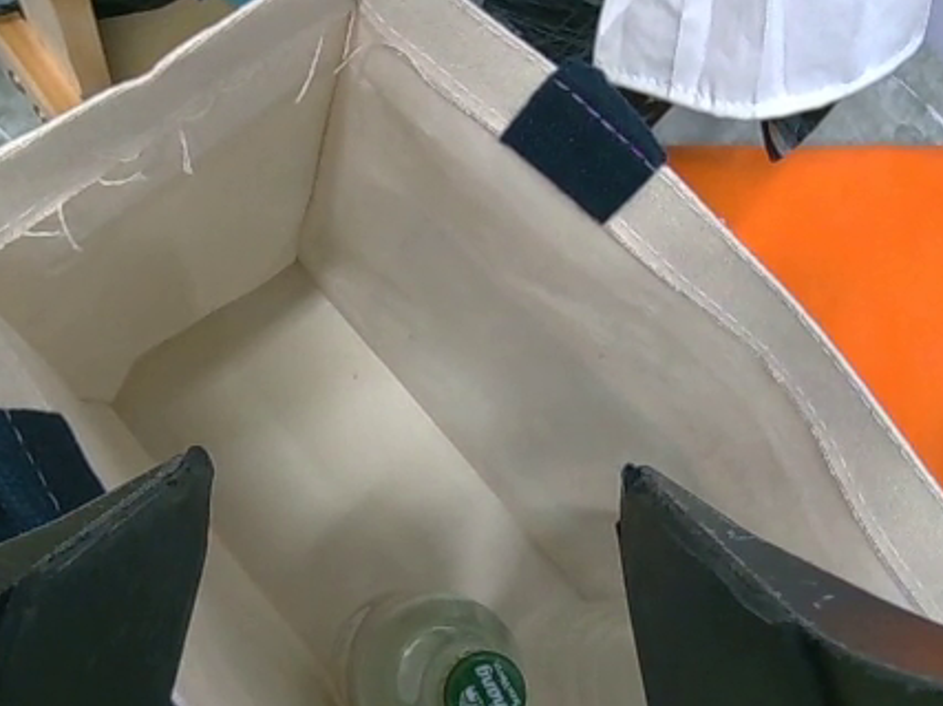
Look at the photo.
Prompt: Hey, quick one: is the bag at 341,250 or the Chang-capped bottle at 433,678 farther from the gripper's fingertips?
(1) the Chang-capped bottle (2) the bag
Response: 2

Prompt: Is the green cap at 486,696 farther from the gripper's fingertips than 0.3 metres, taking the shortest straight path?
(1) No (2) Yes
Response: 1

